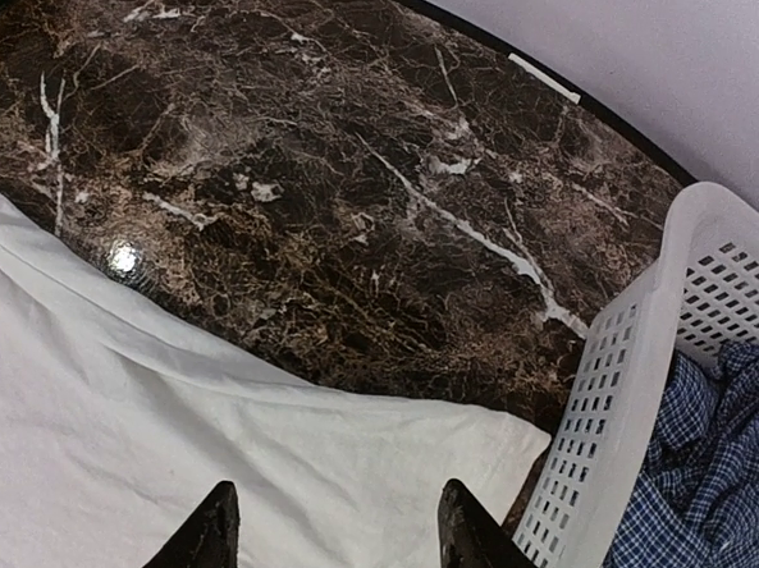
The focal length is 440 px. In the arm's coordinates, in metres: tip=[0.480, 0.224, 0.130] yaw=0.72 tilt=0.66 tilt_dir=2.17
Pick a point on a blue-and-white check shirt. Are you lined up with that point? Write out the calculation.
Blue-and-white check shirt: at (695, 485)
Where the gripper would land if lowered straight down: (319, 436)
Gap right in the picture ≈ 0.197 m
Gap up in the picture ≈ -0.044 m
Picture right, in the arm's axes = (cos(yaw), sin(yaw)) = (cos(0.72), sin(0.72)) = (0.752, 0.659)
Picture up, in the arm's axes = (-sin(yaw), cos(yaw)) = (-0.659, 0.752)
Move = gap right * picture right + gap up * picture up = 0.197 * (0.752, 0.659) + (-0.044) * (-0.659, 0.752) = (0.177, 0.097) m
New position = tip + move = (0.480, 0.224) + (0.177, 0.097) = (0.657, 0.321) m
Length of the move = sqrt(0.177^2 + 0.097^2) = 0.202 m
Lined up (within 0.02 m)? 0.202 >= 0.02, so no
